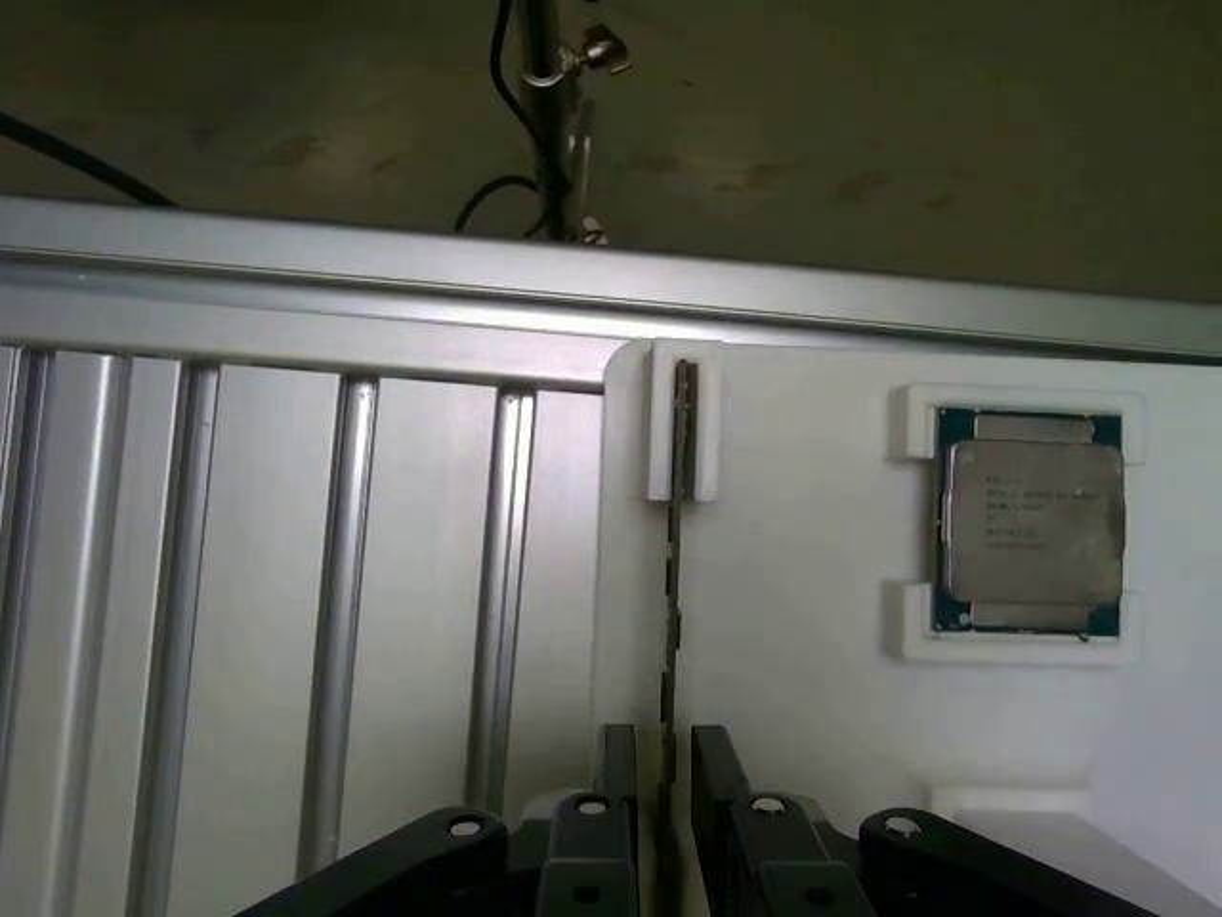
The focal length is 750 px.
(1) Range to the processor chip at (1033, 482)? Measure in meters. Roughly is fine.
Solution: around 0.17 meters
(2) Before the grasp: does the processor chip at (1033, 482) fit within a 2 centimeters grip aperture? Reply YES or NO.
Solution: NO
